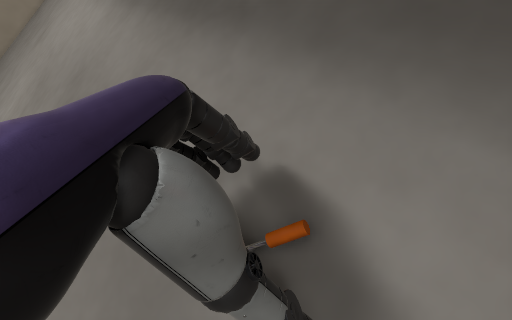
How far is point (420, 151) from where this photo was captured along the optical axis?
0.968 ft

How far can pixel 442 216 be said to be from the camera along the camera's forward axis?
0.261 m

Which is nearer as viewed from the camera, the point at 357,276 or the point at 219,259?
the point at 219,259

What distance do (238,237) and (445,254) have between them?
0.666 ft

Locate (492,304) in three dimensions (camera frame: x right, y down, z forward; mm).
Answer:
(182, 111, 219)

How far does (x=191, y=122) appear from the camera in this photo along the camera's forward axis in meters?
0.227

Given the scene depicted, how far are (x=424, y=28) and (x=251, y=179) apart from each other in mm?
294

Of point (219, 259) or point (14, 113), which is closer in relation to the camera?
point (219, 259)

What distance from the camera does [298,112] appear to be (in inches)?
16.22

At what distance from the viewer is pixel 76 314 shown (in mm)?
506

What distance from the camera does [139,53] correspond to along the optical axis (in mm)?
880

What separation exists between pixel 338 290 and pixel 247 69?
1.303 ft

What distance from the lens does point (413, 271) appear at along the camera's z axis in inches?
10.06

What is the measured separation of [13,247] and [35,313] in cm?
2.5

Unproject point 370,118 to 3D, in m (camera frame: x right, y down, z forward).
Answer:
(0.138, -0.050, 0.343)

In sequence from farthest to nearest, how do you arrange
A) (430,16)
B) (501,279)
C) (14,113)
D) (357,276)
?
(14,113)
(430,16)
(357,276)
(501,279)

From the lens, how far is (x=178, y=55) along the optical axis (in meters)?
0.718

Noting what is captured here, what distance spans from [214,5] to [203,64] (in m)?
0.206

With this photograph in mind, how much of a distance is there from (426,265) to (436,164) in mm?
98

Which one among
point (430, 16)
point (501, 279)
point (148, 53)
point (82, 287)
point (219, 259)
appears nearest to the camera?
point (219, 259)

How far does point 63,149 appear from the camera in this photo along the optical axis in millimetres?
96

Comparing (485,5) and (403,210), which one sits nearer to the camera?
(403,210)

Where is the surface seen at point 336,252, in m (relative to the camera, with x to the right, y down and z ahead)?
(0.085, 0.098, 0.300)
